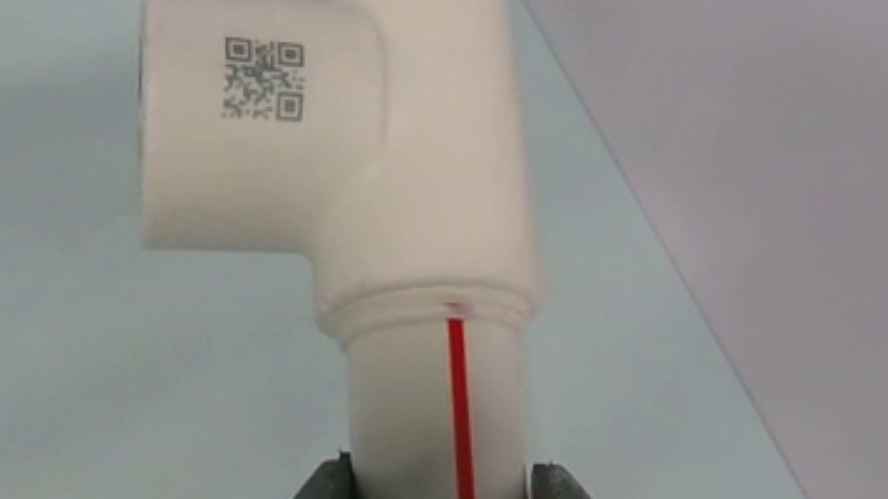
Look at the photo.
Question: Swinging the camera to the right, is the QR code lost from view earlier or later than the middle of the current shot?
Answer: earlier

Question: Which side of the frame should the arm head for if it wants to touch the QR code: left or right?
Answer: left

